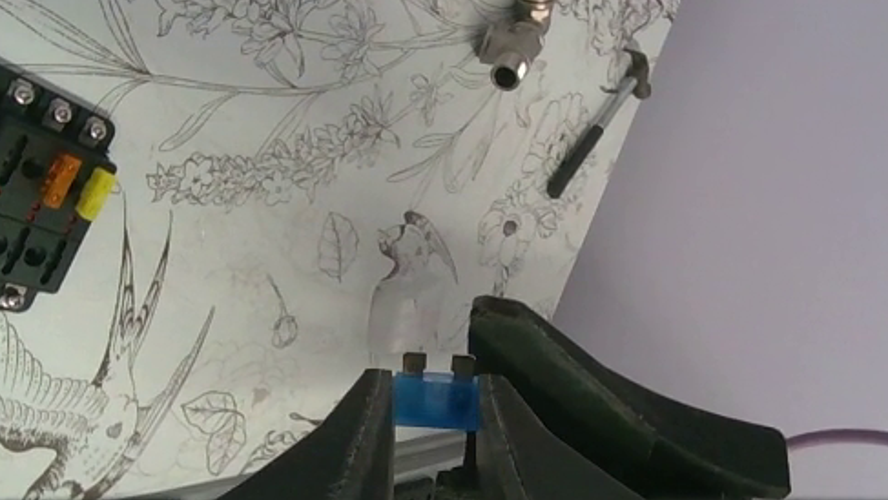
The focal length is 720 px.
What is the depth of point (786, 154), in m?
0.67
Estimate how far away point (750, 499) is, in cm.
21.8
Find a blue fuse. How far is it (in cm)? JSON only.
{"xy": [436, 400], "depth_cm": 13.5}
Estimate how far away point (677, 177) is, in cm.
72.1
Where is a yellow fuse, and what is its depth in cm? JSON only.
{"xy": [97, 190], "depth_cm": 26.5}
